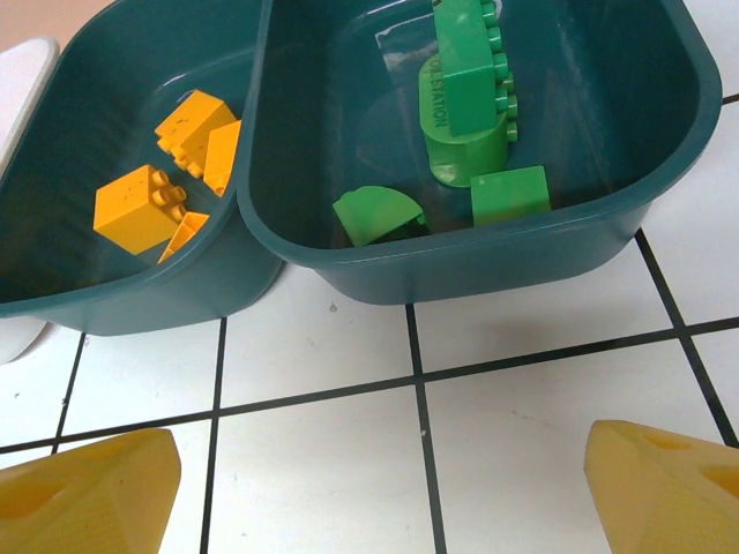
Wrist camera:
1. What's the range from the camera to the spot at pixel x=483, y=403?
Approx. 178 mm.
2. Give me the range from the camera to the spot at pixel x=283, y=170.
Approx. 204 mm.
3. How far from the camera would you say the spot at pixel x=224, y=350 is?
Approx. 231 mm.
4. Depth to the spot at pixel x=699, y=368, please.
Approx. 159 mm.
5. Looking at this photo, what's the depth of the spot at pixel x=422, y=391?
Approx. 188 mm.
6. For this image, determine the depth of the spot at pixel x=637, y=66.
Approx. 175 mm.
7. How much is the distance from the spot at pixel x=422, y=391 to the spot at pixel x=483, y=403?
Approx. 25 mm.
